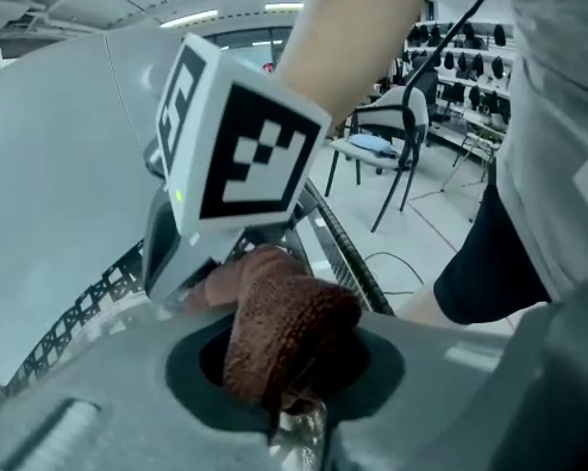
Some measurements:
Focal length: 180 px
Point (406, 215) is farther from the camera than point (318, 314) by 1.101 meters.
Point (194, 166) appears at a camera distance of 0.059 meters.
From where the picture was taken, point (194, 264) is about 0.117 meters away.
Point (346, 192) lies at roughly 1.376 meters from the camera.
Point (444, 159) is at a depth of 1.781 meters.
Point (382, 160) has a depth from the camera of 0.800 meters.
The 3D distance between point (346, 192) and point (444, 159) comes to 1.654 meters.
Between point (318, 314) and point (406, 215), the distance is 1.368 meters.
